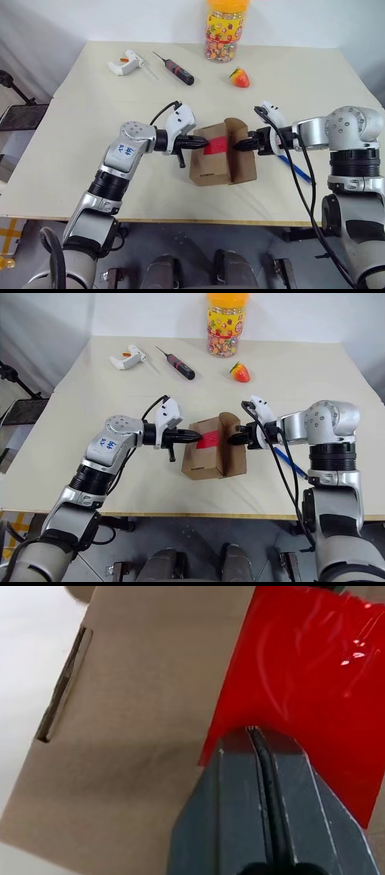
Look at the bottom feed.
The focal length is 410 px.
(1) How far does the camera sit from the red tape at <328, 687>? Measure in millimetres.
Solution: Approx. 95 millimetres.
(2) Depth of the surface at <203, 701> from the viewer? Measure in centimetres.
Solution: Approx. 10.7 centimetres.
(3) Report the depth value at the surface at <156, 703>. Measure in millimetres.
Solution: Approx. 111 millimetres.
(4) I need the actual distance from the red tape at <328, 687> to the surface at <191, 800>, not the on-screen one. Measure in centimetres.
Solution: Approx. 4.8 centimetres.
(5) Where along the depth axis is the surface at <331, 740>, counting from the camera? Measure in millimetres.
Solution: Approx. 95 millimetres.
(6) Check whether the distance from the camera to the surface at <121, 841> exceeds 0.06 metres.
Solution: Yep.
